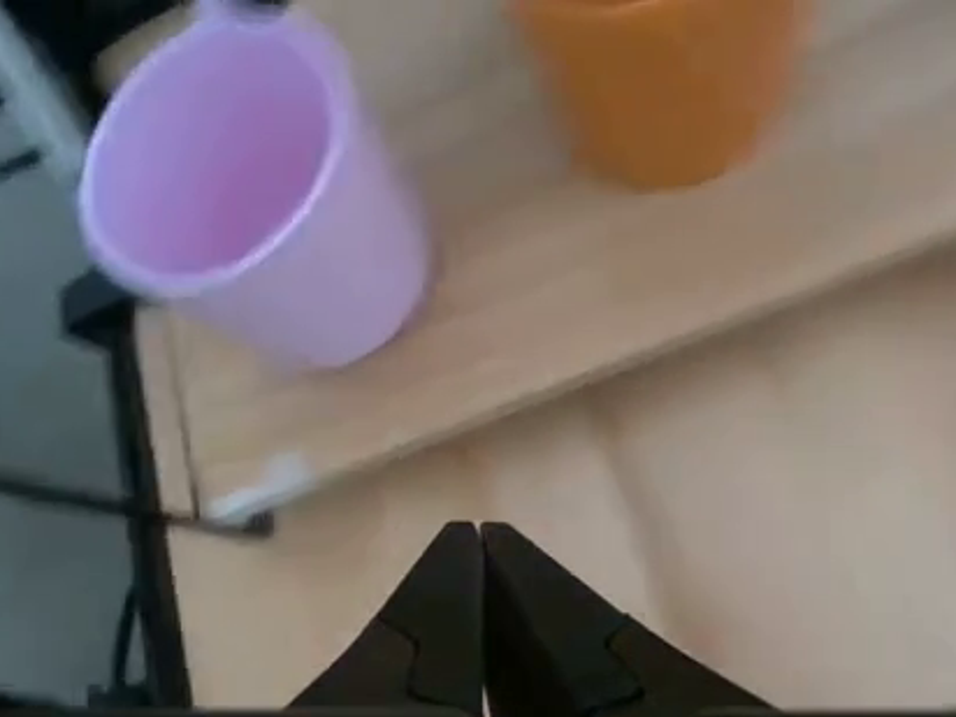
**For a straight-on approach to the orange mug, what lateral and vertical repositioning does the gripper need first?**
Move 52 millimetres to the right and 73 millimetres up.

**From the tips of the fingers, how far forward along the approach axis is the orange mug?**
Close to 110 millimetres.

